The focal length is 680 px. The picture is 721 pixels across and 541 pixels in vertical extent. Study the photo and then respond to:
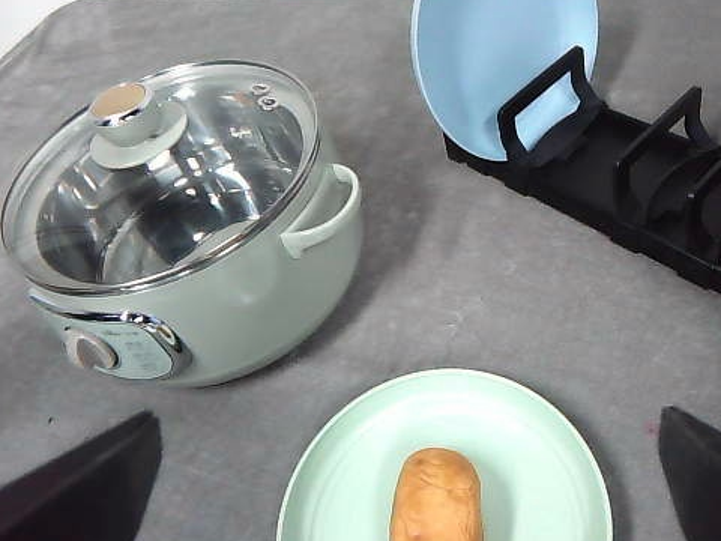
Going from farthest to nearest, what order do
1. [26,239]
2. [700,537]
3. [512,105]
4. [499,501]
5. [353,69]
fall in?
[353,69]
[512,105]
[26,239]
[499,501]
[700,537]

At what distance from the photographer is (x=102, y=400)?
561mm

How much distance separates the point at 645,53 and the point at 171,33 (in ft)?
2.002

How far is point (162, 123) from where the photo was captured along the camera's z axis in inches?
19.11

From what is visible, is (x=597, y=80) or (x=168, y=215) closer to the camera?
(x=168, y=215)

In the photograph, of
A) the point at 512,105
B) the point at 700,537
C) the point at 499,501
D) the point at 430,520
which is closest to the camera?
the point at 700,537

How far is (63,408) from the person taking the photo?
0.565 metres

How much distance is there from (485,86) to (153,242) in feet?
1.031

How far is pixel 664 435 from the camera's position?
10.9 centimetres

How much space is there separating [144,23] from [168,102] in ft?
1.828

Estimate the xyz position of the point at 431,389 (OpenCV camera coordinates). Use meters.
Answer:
(0.049, 0.083, 0.467)

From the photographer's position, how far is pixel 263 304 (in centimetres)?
47.2

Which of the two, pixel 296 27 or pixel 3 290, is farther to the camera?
pixel 296 27

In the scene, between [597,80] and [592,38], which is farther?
[597,80]

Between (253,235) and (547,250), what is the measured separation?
24.0 centimetres

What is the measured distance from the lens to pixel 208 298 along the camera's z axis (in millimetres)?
452

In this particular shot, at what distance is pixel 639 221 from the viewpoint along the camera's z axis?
1.654ft

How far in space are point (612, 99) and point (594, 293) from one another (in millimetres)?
231

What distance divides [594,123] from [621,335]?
0.712ft

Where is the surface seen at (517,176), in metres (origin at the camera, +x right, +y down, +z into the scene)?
(0.136, -0.081, 0.579)

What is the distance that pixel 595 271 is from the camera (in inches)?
20.30

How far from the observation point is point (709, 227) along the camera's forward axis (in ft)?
1.593

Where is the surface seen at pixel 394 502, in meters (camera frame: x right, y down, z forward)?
(0.020, 0.135, 0.395)
